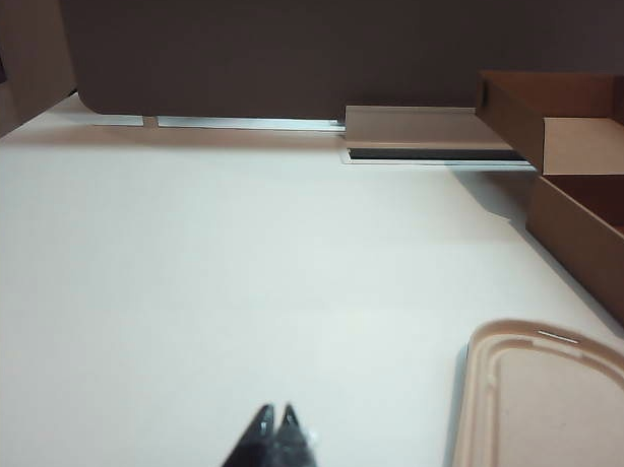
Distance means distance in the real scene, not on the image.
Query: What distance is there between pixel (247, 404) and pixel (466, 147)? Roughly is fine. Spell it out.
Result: fifty-eight centimetres
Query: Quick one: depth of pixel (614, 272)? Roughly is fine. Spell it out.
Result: thirty-seven centimetres
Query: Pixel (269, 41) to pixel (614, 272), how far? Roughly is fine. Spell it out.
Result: fifty-five centimetres
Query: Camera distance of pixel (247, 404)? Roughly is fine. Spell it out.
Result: twenty-nine centimetres
